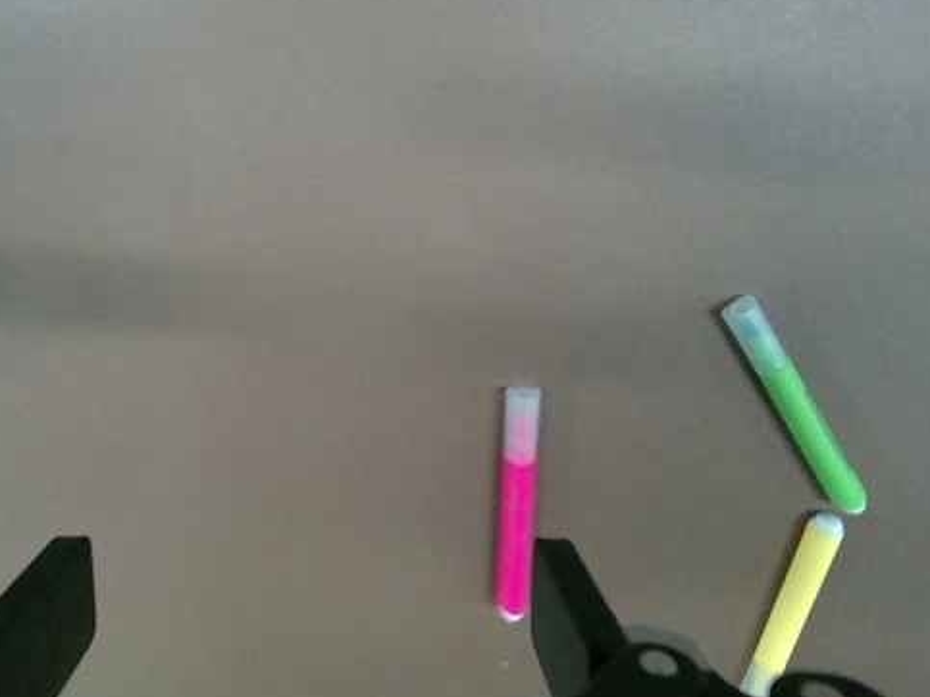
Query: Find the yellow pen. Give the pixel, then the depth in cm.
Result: x=800, y=603, 38.3 cm
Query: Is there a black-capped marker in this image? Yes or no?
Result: No.
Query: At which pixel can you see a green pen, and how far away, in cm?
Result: x=792, y=405, 34.4 cm
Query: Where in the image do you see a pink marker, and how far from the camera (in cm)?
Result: x=516, y=509, 36.5 cm
